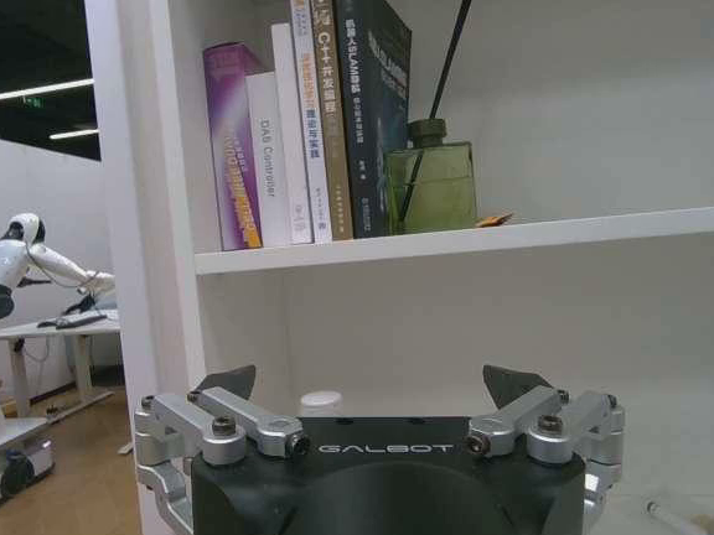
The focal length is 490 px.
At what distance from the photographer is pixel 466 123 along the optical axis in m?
0.613

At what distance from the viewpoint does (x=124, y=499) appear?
2.225 meters

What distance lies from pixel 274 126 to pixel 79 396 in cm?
412.2

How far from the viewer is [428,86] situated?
61.8 cm

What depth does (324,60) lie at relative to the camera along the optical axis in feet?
1.475

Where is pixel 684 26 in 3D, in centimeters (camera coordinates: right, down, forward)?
(37.9, -27.9, 56.5)

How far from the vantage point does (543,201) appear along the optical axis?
60.5 cm

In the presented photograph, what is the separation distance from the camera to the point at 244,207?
1.573ft

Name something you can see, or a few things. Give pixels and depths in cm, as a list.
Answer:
- green diffuser [430, 182]: 50.2 cm

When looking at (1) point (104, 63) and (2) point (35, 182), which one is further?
(2) point (35, 182)

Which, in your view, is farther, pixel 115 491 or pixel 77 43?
pixel 77 43

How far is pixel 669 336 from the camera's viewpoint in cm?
59.1

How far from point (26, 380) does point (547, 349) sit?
365.4 centimetres

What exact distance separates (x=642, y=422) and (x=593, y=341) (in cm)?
11.6

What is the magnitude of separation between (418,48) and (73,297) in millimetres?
4272

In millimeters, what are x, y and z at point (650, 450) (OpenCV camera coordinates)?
(359, 224, 604)

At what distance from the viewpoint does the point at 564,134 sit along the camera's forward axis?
59.5cm

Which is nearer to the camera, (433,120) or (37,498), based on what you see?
(433,120)
